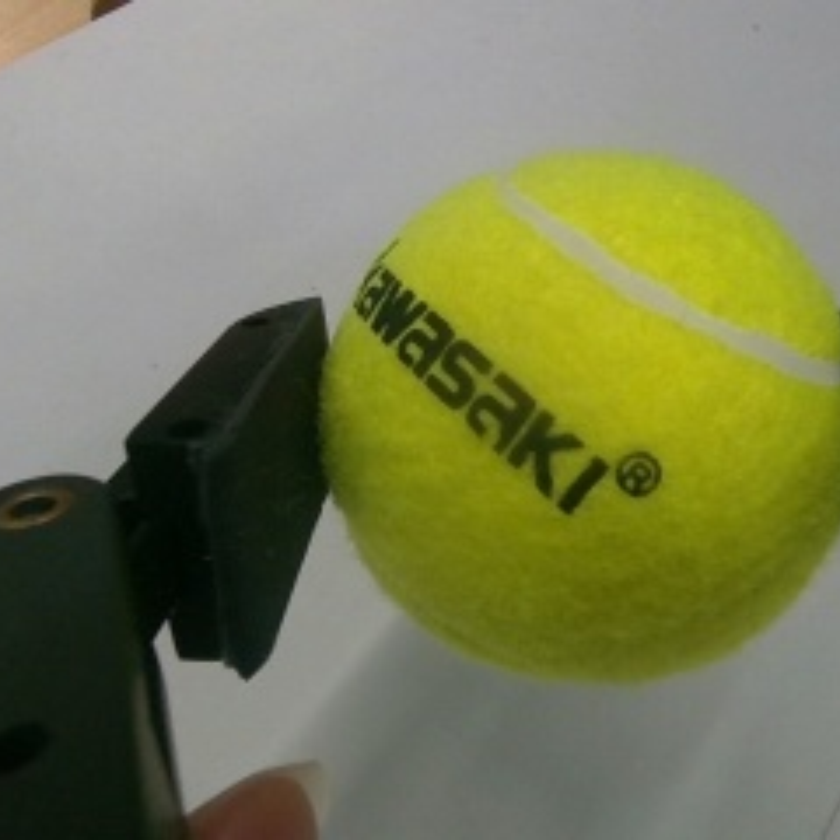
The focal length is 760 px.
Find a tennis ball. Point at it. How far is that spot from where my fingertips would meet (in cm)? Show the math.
Where the fingertips would meet: at (565, 387), depth ~ 10.8 cm
Tennis ball: at (593, 411), depth ~ 8.2 cm
Forward = object depth - fingertip depth = 8.2 - 10.8 = -2.6 cm
Right of the fingertips ~ 0.2 cm
Down from the fingertips ~ 0.4 cm
Total distance = sqrt(forward**2 + right**2 + down**2) = sqrt((-2.6)**2 + 0.2**2 + 0.4**2) = 2.6 cm
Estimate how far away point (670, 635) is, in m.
0.086
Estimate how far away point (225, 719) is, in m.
0.156
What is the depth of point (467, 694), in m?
0.166
